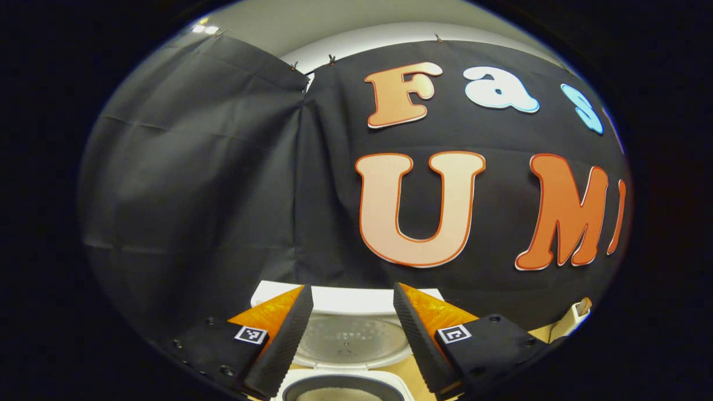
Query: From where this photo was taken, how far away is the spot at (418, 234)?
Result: ~46.9 centimetres
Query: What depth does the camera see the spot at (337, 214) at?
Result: ~63.4 centimetres
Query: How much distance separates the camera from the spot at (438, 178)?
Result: ~45.2 centimetres
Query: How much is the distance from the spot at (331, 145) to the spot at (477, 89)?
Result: ~57.1 centimetres
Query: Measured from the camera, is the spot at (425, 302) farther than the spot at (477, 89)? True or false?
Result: false
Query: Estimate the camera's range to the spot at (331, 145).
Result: ~65.0 centimetres
